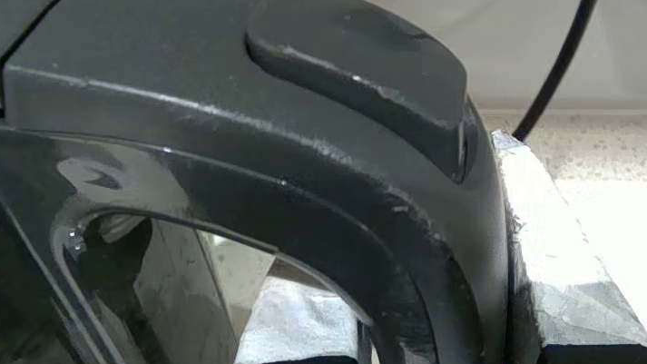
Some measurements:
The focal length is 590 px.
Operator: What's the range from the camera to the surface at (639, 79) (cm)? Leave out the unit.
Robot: 30.8
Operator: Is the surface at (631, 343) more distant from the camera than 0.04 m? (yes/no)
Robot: yes
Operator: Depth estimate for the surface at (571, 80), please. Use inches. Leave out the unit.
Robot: 12.4
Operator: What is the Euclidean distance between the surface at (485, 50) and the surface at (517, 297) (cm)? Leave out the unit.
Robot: 24.6
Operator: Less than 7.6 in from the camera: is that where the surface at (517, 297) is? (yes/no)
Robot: yes
